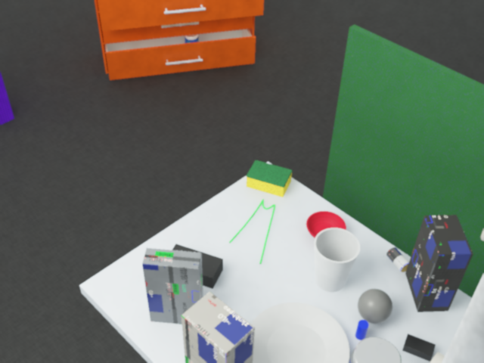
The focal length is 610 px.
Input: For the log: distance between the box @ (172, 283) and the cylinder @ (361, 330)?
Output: 1.2 feet.
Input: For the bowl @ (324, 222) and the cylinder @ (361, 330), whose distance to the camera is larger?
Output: The bowl.
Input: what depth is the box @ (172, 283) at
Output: 3.5 feet.
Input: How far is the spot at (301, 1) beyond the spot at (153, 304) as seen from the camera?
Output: 7.6 feet.
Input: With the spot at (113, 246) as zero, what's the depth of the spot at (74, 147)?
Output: 1.2 feet.
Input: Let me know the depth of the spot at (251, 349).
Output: 3.3 feet.
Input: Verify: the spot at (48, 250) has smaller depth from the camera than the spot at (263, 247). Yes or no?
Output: No.
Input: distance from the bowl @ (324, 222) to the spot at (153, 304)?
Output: 1.4 feet.
